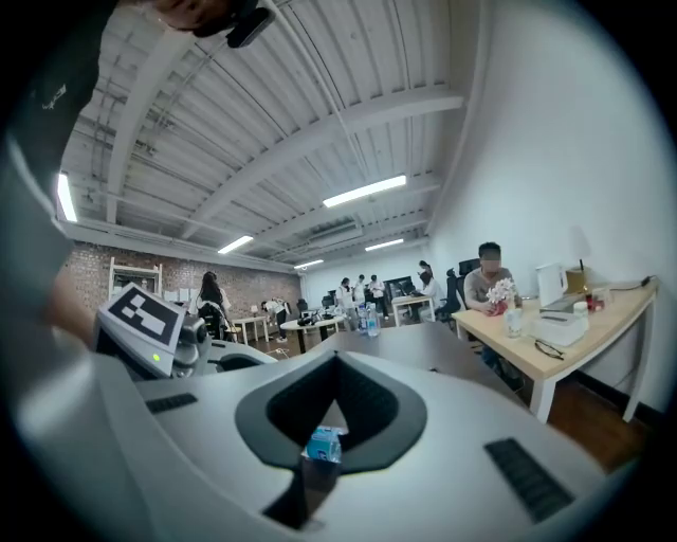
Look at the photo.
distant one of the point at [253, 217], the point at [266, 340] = the point at [266, 340]
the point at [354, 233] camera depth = 420 centimetres
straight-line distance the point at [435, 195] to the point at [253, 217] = 420 centimetres
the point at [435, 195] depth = 316 centimetres
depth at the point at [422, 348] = 63 centimetres
